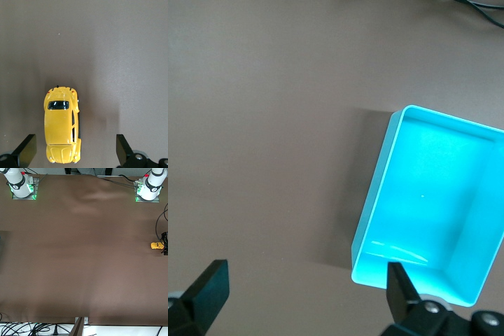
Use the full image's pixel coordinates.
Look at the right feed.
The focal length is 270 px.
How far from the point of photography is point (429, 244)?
0.584m

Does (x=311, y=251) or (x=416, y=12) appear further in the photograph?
(x=311, y=251)

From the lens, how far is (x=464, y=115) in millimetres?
539

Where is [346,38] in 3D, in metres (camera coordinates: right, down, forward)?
(0.018, -0.238, 0.499)

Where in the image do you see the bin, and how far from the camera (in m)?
[379,190], 0.453 m

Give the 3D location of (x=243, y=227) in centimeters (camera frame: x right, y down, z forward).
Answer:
(-19.3, 12.3, 55.6)

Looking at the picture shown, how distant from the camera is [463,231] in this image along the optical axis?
57.7cm

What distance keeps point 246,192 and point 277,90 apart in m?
0.211

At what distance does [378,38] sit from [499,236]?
41.6 centimetres

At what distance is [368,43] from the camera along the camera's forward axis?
50.3 centimetres

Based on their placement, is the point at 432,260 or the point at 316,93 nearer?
the point at 316,93

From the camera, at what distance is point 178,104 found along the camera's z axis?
1.650 ft

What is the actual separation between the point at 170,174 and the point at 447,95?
22.28 inches

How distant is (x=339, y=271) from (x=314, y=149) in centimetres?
27.1

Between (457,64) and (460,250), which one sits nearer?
(457,64)

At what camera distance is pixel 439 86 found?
20.68 inches

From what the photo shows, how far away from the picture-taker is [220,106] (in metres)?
0.508

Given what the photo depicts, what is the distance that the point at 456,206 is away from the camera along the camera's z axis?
1.871 feet
